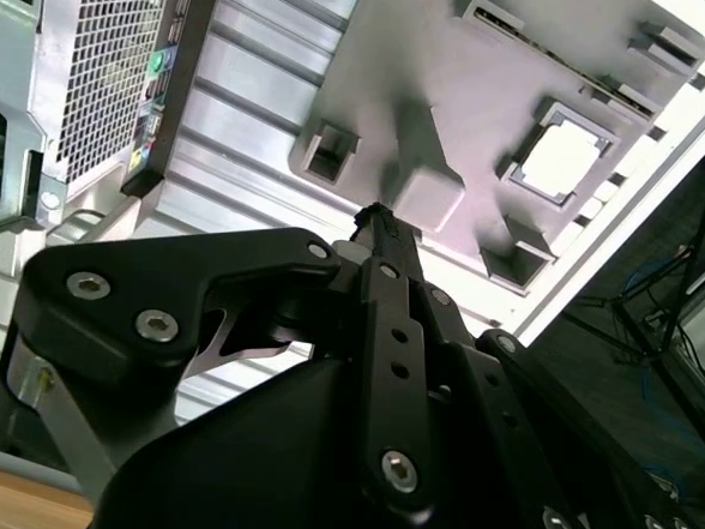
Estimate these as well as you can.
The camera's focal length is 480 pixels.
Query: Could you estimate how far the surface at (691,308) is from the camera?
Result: about 124.8 centimetres
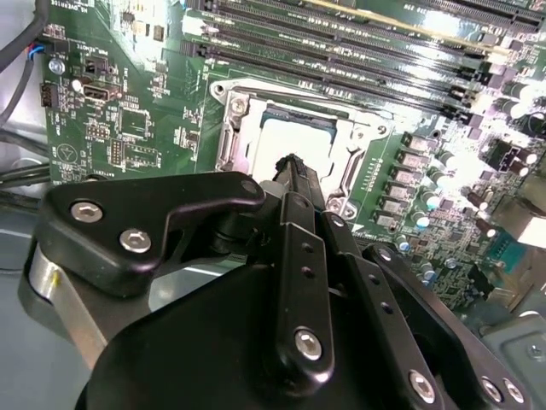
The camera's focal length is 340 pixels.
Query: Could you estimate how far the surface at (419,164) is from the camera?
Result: about 20.3 centimetres
